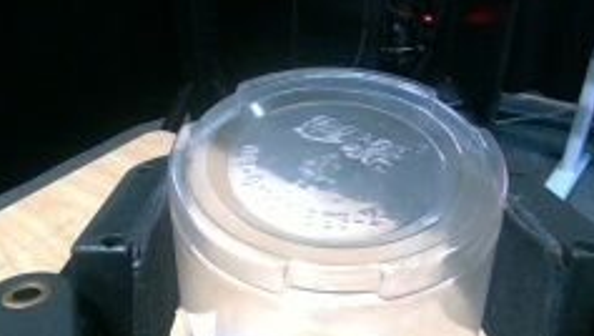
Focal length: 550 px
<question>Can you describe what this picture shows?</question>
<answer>A clear, round object with raised markings on its flat top sits between two black gripper-like parts. A light wood-grain surface is visible on the left, and the background is mostly dark. A small red light glows near the top.</answer>
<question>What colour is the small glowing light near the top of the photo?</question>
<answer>The small glowing light is red.</answer>
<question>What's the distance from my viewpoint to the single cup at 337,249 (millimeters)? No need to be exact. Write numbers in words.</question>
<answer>seventy-three millimetres</answer>
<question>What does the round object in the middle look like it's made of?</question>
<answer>Clear plastic</answer>
